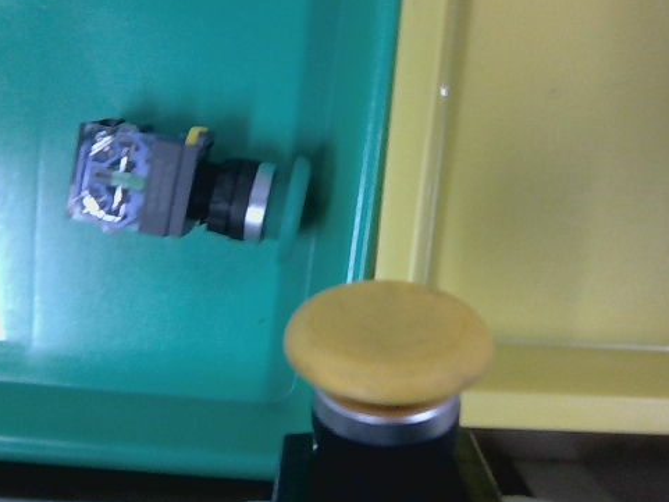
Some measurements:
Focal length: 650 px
| greater camera distance (the spot at pixel 431,455, the spot at pixel 266,117) | spot at pixel 266,117 |
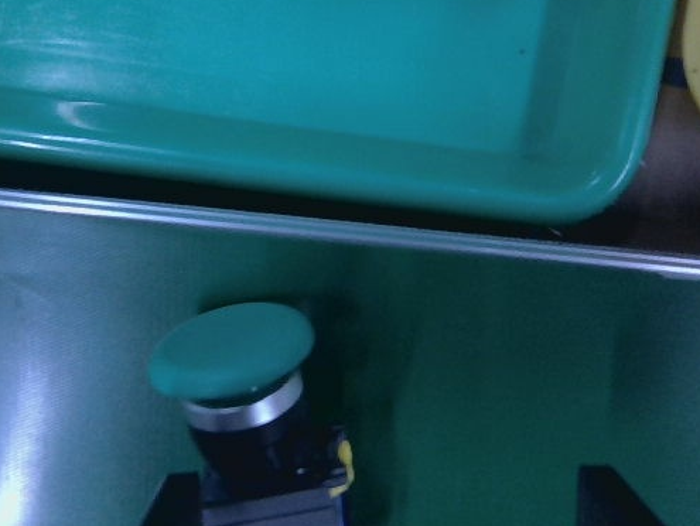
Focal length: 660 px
| greater camera distance (the spot at pixel 576,10, the spot at pixel 576,446) | spot at pixel 576,10 |
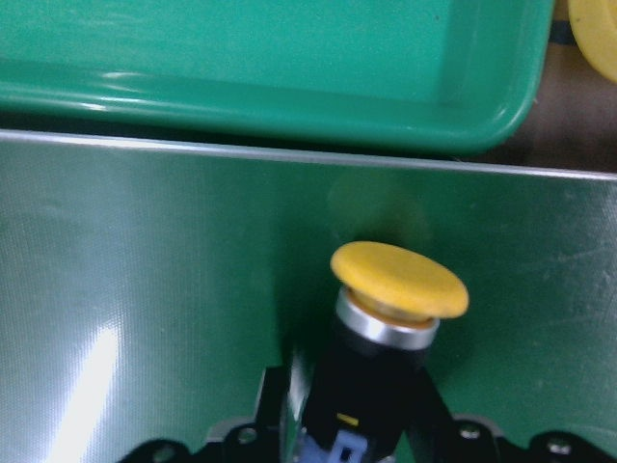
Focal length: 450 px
| greater camera distance (the spot at pixel 188,46, the spot at pixel 421,217) | spot at pixel 188,46 |
